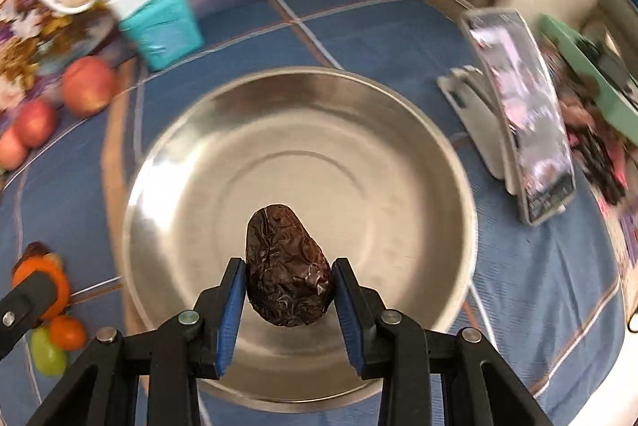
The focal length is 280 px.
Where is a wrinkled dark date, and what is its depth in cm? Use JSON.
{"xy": [291, 286], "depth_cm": 10.4}
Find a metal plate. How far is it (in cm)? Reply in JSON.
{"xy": [333, 146], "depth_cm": 20.3}
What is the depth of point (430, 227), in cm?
16.3
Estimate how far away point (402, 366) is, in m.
0.055
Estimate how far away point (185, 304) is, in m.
0.172
